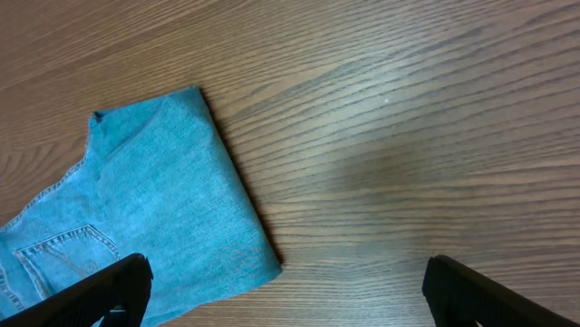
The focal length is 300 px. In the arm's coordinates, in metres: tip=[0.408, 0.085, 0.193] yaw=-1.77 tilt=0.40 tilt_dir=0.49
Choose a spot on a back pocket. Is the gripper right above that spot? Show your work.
Back pocket: at (63, 259)
Where the gripper would land: (342, 173)
Error right in the picture ≈ -0.365 m
Error up in the picture ≈ -0.134 m
Picture right, in the arm's axes = (cos(yaw), sin(yaw)) = (cos(-1.77), sin(-1.77)) = (-0.198, -0.980)
Picture up, in the arm's axes = (-sin(yaw), cos(yaw)) = (0.980, -0.198)
Move = error right × picture right + error up × picture up = -0.365 × (-0.198, -0.980) + (-0.134) × (0.980, -0.198) = (-0.059, 0.384) m
Goal = tip + move = (0.408, 0.085) + (-0.059, 0.384) = (0.349, 0.469) m
Length of the move = √((-0.059)² + 0.384²) = 0.389 m
Lined up (within 0.02 m)? 0.389 ≥ 0.02, so no
